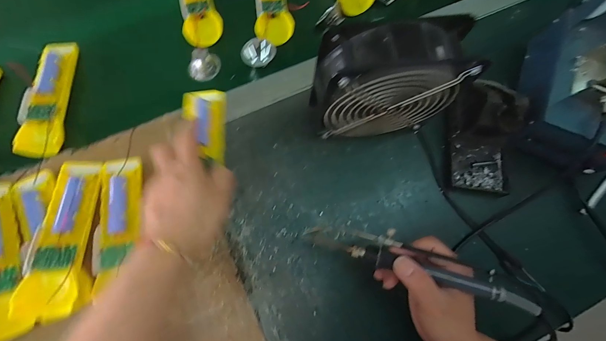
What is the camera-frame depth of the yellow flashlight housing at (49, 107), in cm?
38.0
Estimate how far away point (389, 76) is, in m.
0.290
